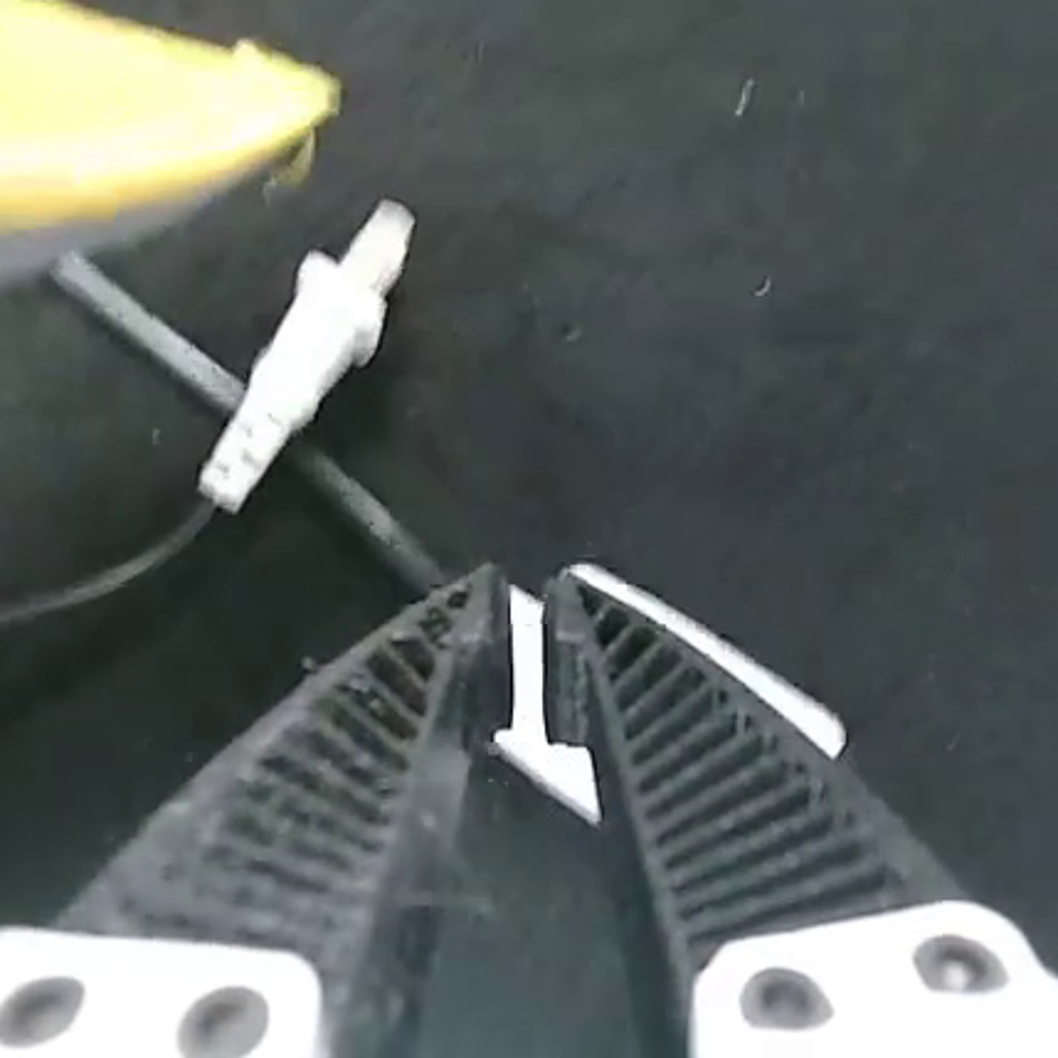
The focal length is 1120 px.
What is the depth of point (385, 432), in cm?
18.8
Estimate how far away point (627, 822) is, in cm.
9.1
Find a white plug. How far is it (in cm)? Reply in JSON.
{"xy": [334, 324], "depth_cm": 18.0}
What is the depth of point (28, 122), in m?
0.095
